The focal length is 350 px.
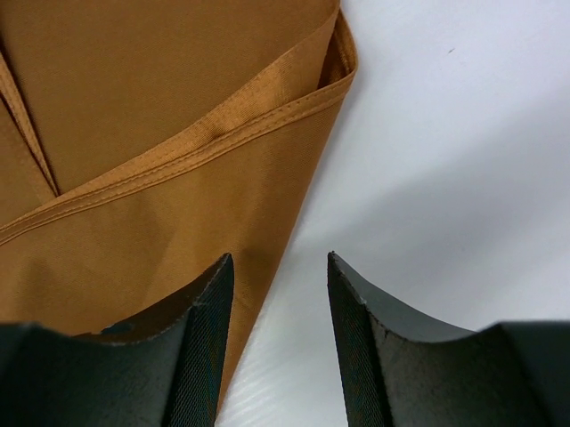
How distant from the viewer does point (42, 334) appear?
38 mm

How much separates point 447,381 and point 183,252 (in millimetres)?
146

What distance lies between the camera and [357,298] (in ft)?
0.32

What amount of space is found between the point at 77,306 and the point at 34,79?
11.5cm

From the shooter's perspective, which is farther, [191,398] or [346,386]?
[346,386]

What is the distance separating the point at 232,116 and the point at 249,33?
0.04 metres

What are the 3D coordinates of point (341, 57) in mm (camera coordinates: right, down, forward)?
(26, -71, 157)

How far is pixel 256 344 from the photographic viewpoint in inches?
7.08

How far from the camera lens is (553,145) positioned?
162 mm

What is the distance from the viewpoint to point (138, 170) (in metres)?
0.17

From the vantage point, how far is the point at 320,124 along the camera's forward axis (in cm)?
15.8

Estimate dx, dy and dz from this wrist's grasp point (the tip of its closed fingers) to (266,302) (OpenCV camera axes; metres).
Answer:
(-0.007, 0.024, 0.028)

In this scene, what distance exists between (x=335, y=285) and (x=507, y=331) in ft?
0.31

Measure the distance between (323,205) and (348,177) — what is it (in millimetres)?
18

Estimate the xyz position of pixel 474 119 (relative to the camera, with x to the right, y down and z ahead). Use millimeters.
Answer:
(90, -45, 162)

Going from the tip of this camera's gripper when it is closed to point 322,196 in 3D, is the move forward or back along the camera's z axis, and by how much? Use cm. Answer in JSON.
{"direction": "forward", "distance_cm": 2.0}

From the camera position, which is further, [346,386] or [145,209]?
[145,209]

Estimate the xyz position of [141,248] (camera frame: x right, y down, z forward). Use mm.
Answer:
(-72, 17, 175)

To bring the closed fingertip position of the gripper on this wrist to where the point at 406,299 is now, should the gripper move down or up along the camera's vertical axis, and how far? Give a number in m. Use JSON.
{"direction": "down", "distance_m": 0.022}

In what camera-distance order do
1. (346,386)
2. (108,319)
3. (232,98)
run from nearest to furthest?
(346,386), (232,98), (108,319)

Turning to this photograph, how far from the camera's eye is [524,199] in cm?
16.6

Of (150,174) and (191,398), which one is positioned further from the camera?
(150,174)

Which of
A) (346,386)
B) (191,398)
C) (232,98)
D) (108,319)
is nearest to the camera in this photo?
(191,398)

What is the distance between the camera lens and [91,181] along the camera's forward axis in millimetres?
172

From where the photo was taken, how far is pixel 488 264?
0.17 meters

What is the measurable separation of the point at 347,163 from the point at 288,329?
0.09m

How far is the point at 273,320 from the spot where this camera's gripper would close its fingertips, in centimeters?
4.4
